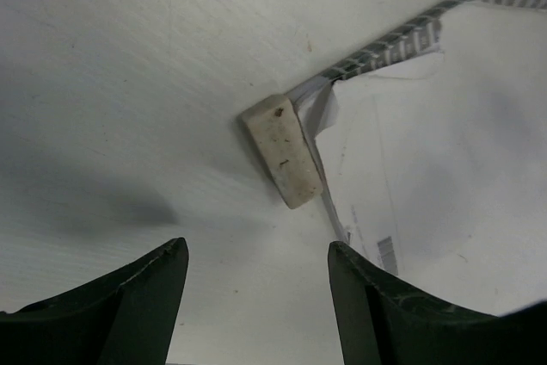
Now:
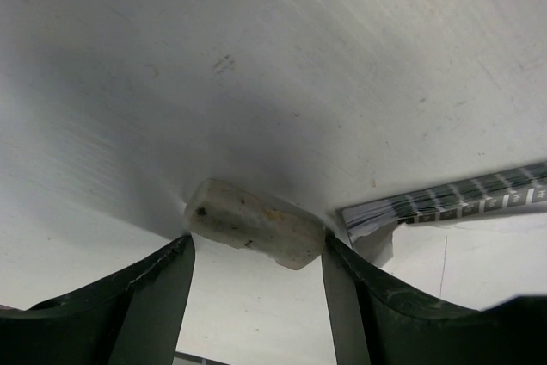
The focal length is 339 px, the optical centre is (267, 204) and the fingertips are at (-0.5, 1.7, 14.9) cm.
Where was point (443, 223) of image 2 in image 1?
[365, 76]
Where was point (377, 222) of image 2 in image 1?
[317, 88]
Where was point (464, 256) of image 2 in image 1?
[391, 117]
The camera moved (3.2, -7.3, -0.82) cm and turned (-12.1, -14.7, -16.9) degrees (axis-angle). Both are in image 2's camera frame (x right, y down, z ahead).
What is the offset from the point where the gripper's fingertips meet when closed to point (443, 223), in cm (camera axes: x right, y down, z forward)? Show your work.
Match in image 1: (365, 76)
Lens distortion: small
Corrected for the turn = (365, 76) rotated by (12.1, 14.7, 16.9) degrees = (543, 20)
Shift in y = 20 - 223 = -203 px
Pixels from centre = 20 - 204 = -184 px
Depth = (focal length * move down - pixels from centre * move ahead) / shift = (339 * (-7.3) - (-184) * (-0.82)) / (-203) = (-2474.7 - 150.88) / (-203) = -2625.58 / (-203) = 12.9 cm
Right of the camera = (x - centre x) * depth / focal length = (443 - 267) * 12.9 / 339 = 6.7 cm
Down from the camera = (y - centre y) * depth / focal length = (223 - 204) * 12.9 / 339 = 0.7 cm
Offset = (right, down, depth) - fingertips = (6.7, 0.7, 12.9) - (-0.5, 1.7, 14.9) = (7.2, -1.0, -2.0) cm
Is that point where the fingertips would close? no
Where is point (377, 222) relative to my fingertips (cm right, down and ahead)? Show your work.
Match in image 1: (317, 88)
Lens distortion: small
Corrected for the turn = (317, 88) rotated by (12.1, 14.7, 16.9) degrees = (473, 24)
Shift in y = 24 - 222 = -198 px
Pixels from centre = 24 - 204 = -180 px
Depth = (focal length * move down - pixels from centre * move ahead) / shift = (339 * (-7.3) - (-180) * (-0.82)) / (-198) = (-2474.7 - 147.6) / (-198) = -2622.3 / (-198) = 13.2 cm
Right of the camera = (x - centre x) * depth / focal length = (377 - 267) * 13.2 / 339 = 4.3 cm
Down from the camera = (y - centre y) * depth / focal length = (222 - 204) * 13.2 / 339 = 0.7 cm
Offset = (right, down, depth) - fingertips = (4.3, 0.7, 13.2) - (-0.5, 1.7, 14.9) = (4.8, -1.0, -1.7) cm
Is that point where the fingertips would close? no
